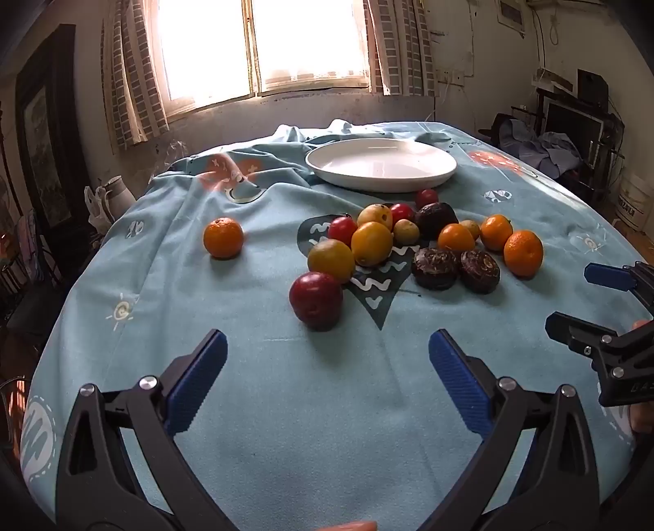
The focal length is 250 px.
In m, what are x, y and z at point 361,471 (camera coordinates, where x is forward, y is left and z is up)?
(0.099, -0.019, -0.115)

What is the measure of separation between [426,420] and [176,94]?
1528 mm

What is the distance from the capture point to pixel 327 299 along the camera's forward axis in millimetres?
169

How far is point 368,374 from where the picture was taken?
0.488 ft

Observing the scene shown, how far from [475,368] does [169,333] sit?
22.1 cm

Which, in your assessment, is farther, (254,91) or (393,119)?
(393,119)

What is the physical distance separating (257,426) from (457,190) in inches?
14.95

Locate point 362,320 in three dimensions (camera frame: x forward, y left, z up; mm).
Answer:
(184, -26, -46)

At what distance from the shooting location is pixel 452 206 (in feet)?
0.992

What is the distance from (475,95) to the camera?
1031 millimetres

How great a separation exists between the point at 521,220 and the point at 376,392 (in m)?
0.294

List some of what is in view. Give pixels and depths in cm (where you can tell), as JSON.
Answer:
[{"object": "red fruit", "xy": [315, 300], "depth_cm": 16.8}, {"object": "empty white plate", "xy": [446, 163]}]

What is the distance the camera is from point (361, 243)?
0.219 meters

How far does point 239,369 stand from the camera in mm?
156

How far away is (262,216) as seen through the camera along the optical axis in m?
0.317

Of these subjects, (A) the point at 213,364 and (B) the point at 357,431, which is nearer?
(A) the point at 213,364

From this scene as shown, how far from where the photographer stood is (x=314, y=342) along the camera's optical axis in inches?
6.80
